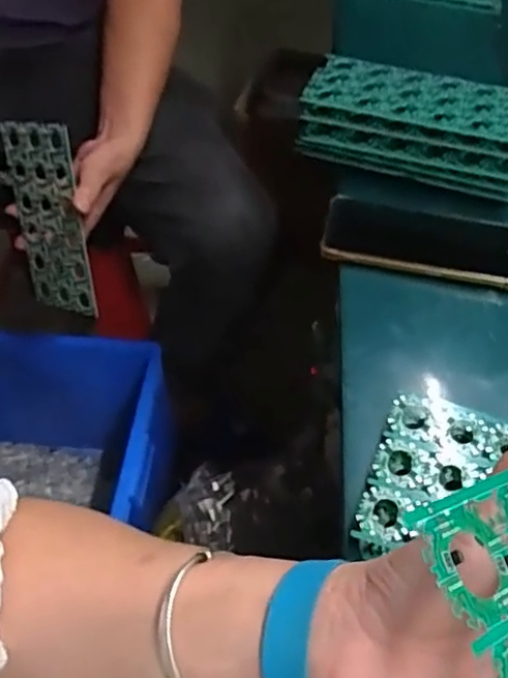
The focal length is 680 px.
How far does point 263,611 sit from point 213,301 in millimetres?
801

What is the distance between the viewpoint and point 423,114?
2.138ft

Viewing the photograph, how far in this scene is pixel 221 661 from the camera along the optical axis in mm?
257

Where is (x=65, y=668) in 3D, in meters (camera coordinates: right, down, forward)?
(-0.083, 0.146, 0.297)

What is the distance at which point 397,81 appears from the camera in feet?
2.310

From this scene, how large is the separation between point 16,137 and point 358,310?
0.514 m

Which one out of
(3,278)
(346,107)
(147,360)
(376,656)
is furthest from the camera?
(3,278)

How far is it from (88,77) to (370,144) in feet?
1.845

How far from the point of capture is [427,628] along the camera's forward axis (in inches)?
9.13

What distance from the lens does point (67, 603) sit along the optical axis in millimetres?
292

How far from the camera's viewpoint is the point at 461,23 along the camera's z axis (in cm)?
102.0

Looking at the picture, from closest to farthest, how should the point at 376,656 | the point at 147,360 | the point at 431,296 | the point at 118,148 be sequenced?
the point at 376,656, the point at 431,296, the point at 118,148, the point at 147,360

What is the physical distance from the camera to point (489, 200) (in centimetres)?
64.7

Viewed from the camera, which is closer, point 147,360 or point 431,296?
point 431,296

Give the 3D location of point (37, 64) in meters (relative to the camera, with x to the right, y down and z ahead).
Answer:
(-0.275, -0.348, 1.034)

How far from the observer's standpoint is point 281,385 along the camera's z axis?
127.4 cm

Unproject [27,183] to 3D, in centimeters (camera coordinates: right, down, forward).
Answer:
(-25.6, -17.0, 88.8)

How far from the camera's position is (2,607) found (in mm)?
297

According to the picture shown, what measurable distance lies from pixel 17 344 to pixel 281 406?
457mm

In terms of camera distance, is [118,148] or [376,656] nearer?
[376,656]

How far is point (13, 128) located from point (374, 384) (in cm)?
58.3

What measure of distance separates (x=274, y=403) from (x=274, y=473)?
1.859 feet
